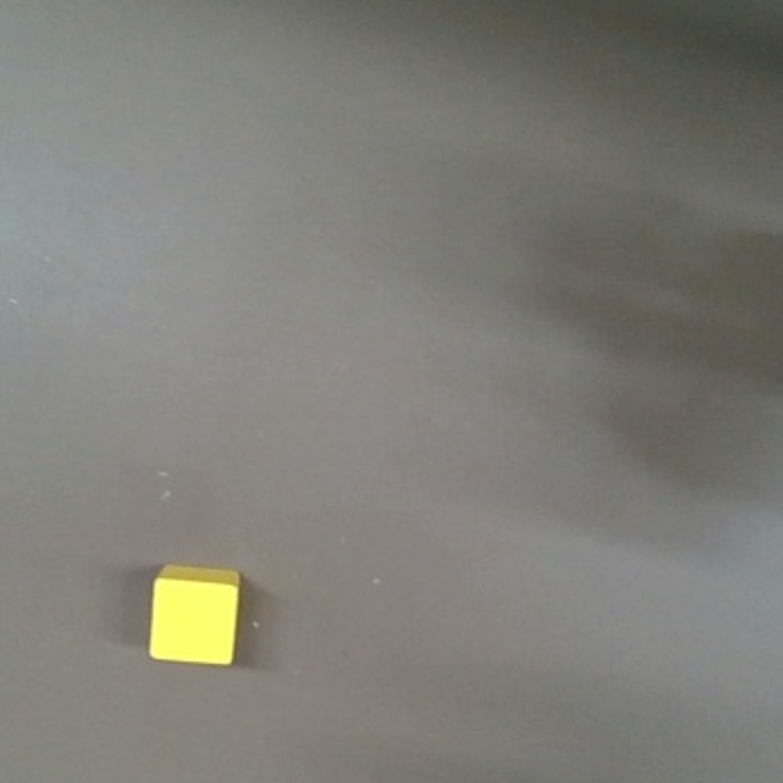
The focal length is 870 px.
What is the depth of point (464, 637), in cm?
57.3
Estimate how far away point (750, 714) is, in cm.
57.8
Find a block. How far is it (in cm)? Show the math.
Pixel: (196, 597)
Edges: (191, 663), (198, 569)
Span in the image = √((198 − 191)² + (663 − 569)²) = 94 px
Physical span ≈ 5.7 cm
Depth = focal length × physical span / span in the image = 870 × 5.7 / 94 = 52.8 cm
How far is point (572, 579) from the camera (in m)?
0.568
